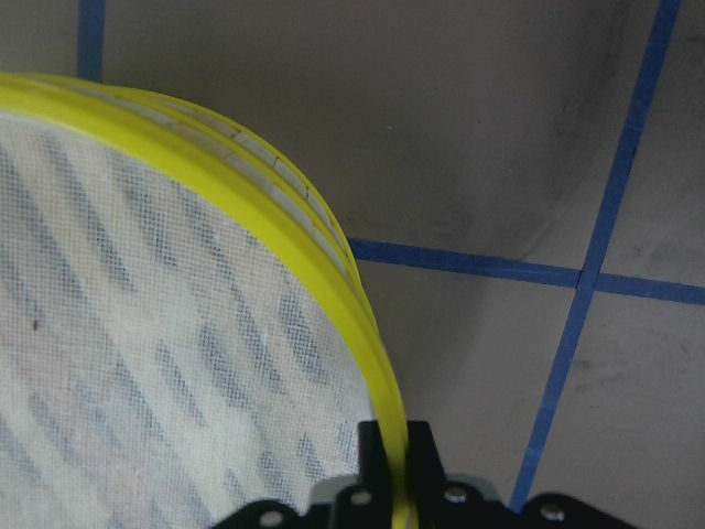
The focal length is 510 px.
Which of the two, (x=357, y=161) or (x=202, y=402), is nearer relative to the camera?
(x=202, y=402)

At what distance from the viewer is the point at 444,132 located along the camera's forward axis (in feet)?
0.756

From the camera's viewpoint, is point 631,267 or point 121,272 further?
point 631,267

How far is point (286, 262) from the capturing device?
12.8 cm

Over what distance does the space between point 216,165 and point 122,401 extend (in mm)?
120

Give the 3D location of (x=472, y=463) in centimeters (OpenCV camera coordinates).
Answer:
(6.3, 11.3, 28.4)

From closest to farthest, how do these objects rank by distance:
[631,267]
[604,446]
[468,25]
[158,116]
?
[158,116], [468,25], [631,267], [604,446]

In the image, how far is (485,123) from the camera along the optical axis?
23.1 cm

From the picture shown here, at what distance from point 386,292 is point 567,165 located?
0.345 ft

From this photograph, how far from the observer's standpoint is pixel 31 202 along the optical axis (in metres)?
0.163

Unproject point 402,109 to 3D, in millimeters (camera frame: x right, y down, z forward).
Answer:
(19, -67, 226)

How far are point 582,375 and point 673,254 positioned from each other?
7.8 centimetres

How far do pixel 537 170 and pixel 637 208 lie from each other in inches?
2.25

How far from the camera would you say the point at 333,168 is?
230 millimetres

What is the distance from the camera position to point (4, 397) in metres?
0.186

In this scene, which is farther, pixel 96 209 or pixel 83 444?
pixel 83 444

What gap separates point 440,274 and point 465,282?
0.045ft

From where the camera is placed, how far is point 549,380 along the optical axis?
0.899 feet

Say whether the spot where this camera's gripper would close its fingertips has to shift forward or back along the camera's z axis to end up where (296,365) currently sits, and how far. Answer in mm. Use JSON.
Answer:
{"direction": "forward", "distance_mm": 20}

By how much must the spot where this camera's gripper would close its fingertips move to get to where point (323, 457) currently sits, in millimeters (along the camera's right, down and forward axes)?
(-24, 12, 28)

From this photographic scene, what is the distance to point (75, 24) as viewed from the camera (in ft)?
0.667

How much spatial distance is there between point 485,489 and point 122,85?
0.203 meters

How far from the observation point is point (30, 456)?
19.6 cm

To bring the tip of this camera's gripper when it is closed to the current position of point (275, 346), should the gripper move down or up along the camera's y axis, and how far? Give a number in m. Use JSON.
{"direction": "up", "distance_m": 0.030}

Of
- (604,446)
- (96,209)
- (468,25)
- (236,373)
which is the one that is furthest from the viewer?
(604,446)

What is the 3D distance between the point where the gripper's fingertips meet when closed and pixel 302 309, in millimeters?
54

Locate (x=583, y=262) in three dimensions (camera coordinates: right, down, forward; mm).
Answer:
(113, 1, 256)
